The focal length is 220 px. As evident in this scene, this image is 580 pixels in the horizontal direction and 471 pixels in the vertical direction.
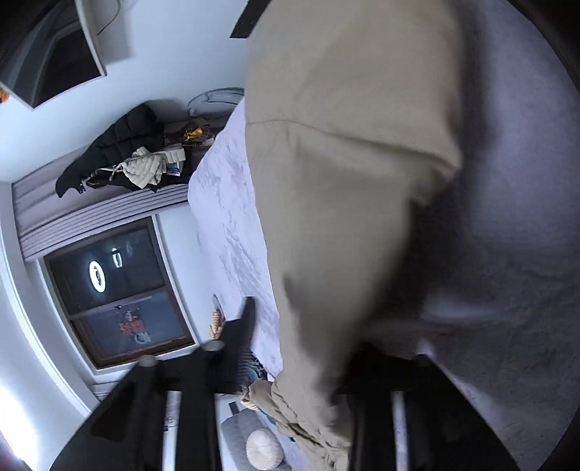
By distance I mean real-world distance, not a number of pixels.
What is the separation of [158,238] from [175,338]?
43.67 inches

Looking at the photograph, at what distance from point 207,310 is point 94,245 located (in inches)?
50.15

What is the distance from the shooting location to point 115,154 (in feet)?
3.53

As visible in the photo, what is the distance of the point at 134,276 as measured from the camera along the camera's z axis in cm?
171.9

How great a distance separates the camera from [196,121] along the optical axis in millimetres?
1374

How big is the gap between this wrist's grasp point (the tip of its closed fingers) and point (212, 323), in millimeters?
1400

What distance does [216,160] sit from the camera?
0.26 metres

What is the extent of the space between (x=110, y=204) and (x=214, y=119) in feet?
3.50

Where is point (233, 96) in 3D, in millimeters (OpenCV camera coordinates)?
(-355, -1067, 1291)

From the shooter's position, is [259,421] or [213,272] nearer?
[213,272]

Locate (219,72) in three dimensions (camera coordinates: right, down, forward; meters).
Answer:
(-0.381, -1.034, 0.973)

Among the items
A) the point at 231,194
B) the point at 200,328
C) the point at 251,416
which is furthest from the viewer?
the point at 200,328

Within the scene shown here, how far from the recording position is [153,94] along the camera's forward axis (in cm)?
94.0

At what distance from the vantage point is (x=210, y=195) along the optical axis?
1.262 ft

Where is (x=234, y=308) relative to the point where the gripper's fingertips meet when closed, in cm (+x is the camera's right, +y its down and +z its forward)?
(-19.4, 20.4, 70.7)

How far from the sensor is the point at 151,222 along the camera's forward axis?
5.572ft

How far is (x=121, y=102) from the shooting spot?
838 mm

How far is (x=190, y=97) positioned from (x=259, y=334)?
152.7 centimetres

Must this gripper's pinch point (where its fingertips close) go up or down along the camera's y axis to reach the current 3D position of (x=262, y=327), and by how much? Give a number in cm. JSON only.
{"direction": "down", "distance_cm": 12.4}

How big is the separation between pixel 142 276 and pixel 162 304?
34.2 cm

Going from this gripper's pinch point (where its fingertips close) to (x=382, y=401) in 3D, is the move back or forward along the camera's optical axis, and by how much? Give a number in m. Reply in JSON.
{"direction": "back", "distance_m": 0.073}

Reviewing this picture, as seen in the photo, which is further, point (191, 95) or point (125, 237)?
point (125, 237)

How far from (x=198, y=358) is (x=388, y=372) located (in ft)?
0.24

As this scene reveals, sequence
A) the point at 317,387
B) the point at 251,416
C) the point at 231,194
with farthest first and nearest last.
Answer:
the point at 251,416, the point at 231,194, the point at 317,387

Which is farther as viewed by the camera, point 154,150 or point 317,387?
point 154,150

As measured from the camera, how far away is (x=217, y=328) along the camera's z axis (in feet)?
4.32

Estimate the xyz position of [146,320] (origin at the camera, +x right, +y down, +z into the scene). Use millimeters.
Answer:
(-1382, 743, 1848)
